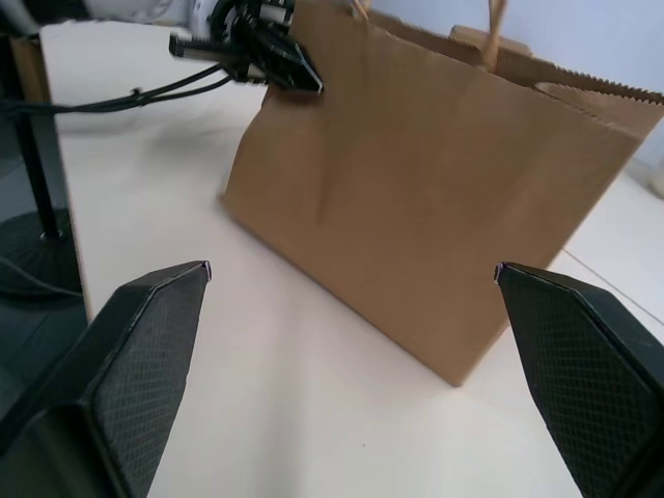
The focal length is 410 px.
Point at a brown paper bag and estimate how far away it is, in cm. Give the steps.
Position in the image: (432, 168)
Edges: (313, 61), (562, 244)
Size in the image = √((562 - 313)² + (244 - 61)²) = 309 px
Real size ≈ 16.9 cm
Distance from the camera = focal length × real size / size in the image = 410 × 16.9 / 309 = 22.4 cm
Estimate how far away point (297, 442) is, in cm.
18.9
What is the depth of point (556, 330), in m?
0.075
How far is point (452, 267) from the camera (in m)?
0.215
